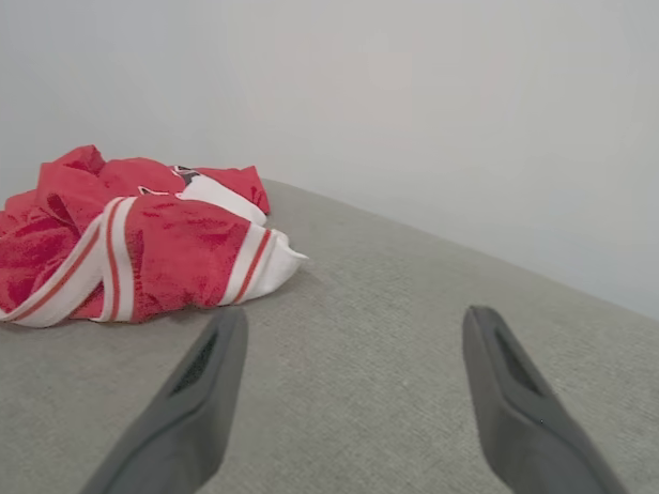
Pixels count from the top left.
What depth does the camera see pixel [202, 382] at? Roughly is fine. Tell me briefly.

Roughly 0.09 meters.

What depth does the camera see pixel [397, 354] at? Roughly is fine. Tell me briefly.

Roughly 0.31 meters.

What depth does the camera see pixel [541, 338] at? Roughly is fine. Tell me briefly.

Roughly 0.33 meters.

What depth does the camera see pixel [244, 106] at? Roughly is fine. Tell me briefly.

Roughly 0.77 meters.

